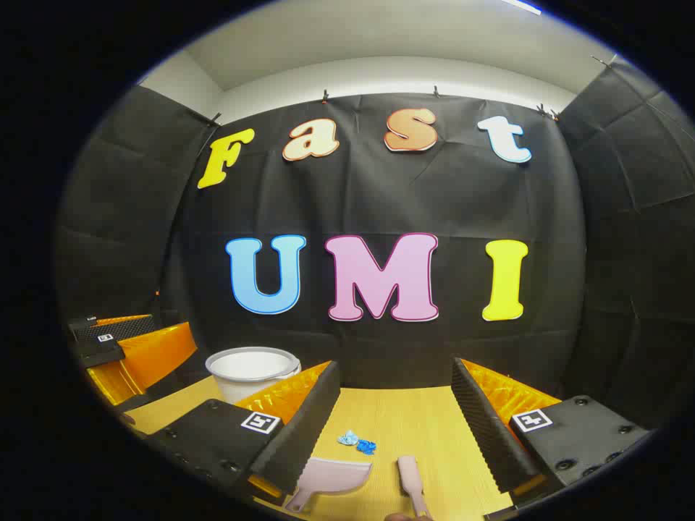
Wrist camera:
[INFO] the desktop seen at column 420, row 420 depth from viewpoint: 45 centimeters
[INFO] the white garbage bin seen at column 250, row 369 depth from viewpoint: 50 centimeters
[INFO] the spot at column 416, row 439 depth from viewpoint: 37 centimeters
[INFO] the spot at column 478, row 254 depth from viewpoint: 62 centimeters
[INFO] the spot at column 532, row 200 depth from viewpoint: 60 centimeters
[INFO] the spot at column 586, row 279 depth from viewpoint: 50 centimeters
